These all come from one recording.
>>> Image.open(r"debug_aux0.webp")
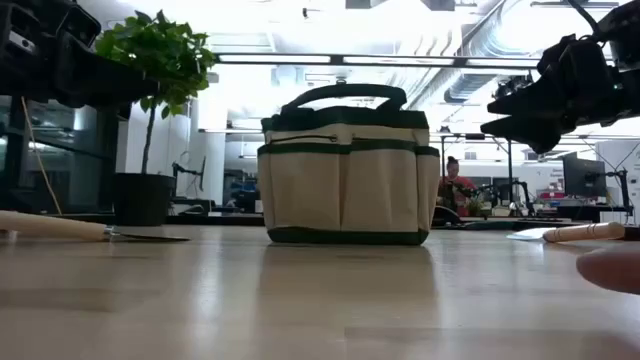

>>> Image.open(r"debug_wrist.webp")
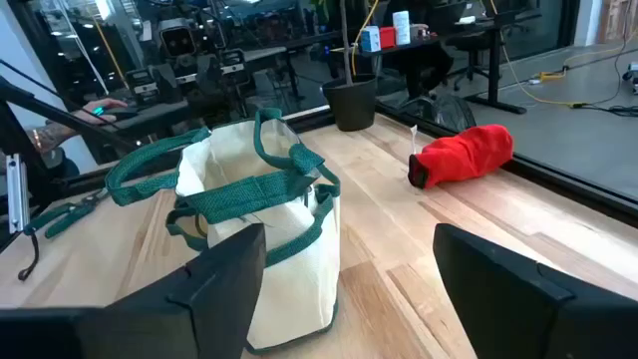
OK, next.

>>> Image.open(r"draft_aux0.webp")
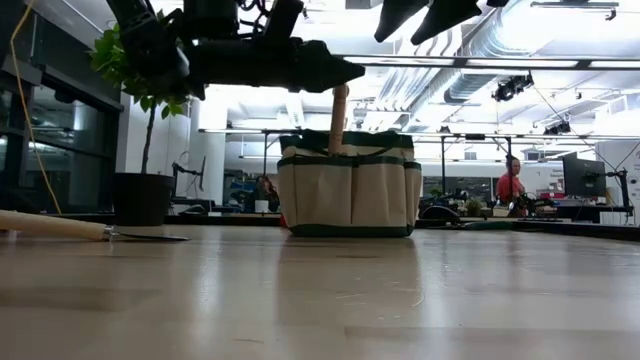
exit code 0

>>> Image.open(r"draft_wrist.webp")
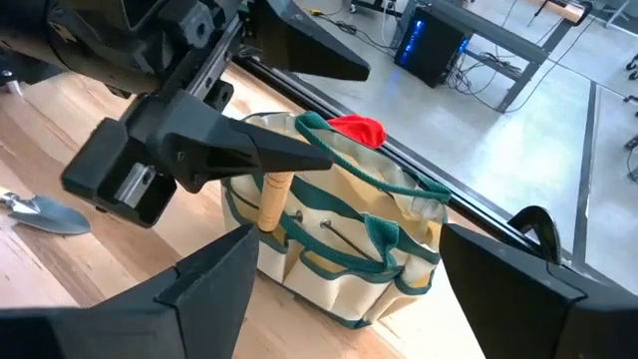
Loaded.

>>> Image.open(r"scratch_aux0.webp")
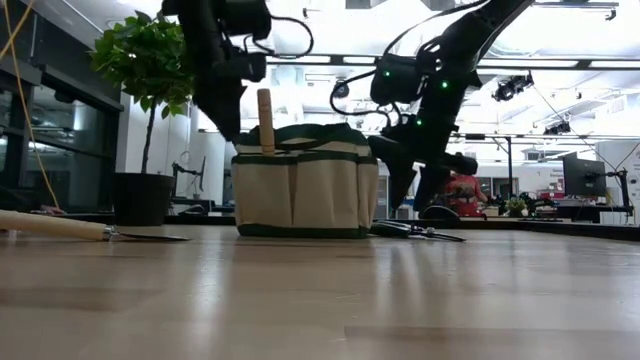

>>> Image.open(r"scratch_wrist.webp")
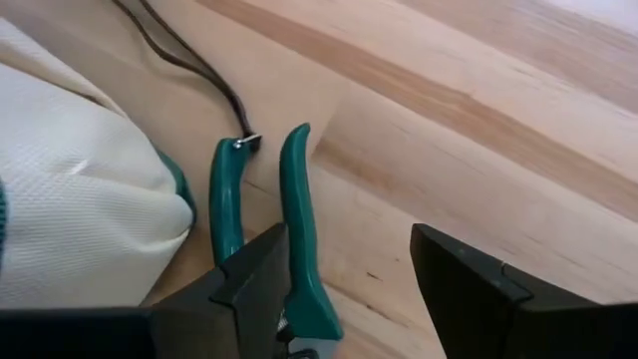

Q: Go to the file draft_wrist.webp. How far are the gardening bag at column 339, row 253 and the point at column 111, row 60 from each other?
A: 0.187 metres
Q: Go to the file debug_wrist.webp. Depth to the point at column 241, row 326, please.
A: 0.083 metres
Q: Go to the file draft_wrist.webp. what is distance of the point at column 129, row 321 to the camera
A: 0.045 metres
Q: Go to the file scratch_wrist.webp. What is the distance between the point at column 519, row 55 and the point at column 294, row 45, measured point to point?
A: 0.102 metres
